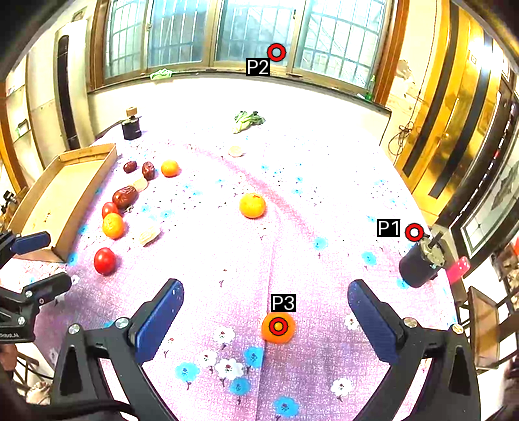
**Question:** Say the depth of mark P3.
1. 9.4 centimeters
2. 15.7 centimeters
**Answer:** 2

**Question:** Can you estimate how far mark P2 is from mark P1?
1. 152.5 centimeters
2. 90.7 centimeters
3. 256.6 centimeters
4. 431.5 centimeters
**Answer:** 1

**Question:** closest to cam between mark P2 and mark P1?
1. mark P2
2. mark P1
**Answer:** 2

